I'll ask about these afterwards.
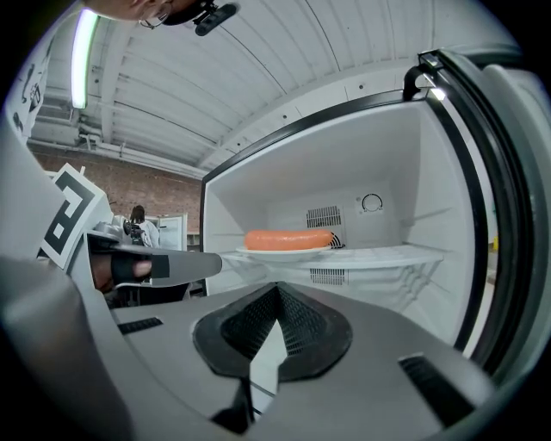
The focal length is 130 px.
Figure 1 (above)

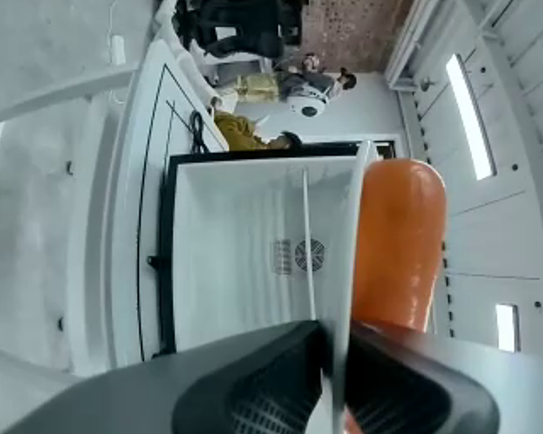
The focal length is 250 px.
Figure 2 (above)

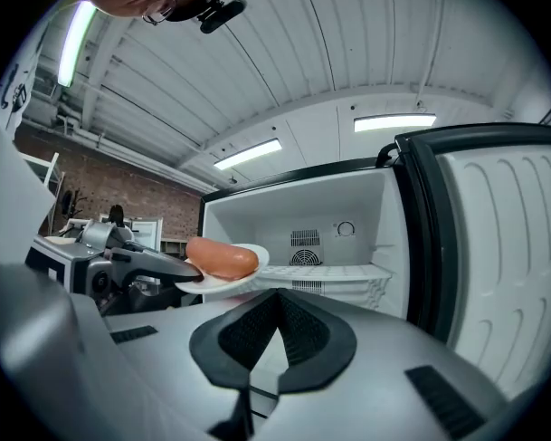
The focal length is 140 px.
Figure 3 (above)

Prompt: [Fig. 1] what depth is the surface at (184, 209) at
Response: 2.24 m from the camera.

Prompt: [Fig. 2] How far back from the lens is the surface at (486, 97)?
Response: Maybe 1.66 m.

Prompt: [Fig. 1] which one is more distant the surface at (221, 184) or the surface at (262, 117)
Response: The surface at (262, 117) is farther.

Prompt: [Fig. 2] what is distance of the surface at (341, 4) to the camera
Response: The depth is 2.19 m.

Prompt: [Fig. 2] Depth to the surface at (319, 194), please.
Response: I'd estimate 0.66 m.

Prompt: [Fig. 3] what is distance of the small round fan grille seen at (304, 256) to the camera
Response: Approximately 0.38 m.

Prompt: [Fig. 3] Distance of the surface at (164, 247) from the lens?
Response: Roughly 2.04 m from the viewpoint.

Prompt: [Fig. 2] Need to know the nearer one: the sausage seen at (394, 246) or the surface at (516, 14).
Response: The nearer one is the sausage seen at (394, 246).

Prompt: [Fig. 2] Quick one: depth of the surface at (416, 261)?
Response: About 0.10 m.

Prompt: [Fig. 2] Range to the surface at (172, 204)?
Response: I'd say 0.48 m.

